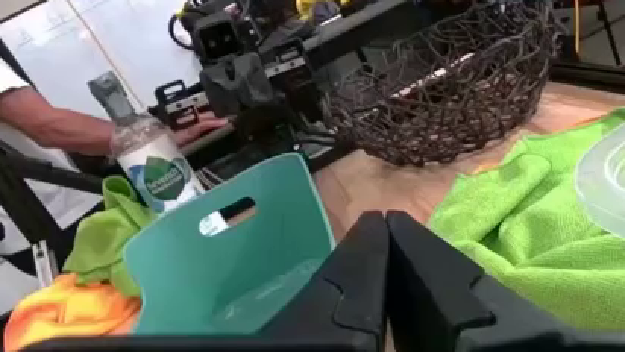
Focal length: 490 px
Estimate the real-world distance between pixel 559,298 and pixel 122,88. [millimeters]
Straight line: 558 millimeters.
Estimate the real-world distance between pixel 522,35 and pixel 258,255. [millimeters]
Straight line: 362 millimeters.
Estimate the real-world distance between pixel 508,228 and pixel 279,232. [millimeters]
Straight line: 233 millimeters.
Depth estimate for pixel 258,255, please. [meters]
Estimated at 0.513 meters.
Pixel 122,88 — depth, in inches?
The depth is 25.1 inches.
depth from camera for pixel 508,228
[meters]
It's about 0.355 meters away.
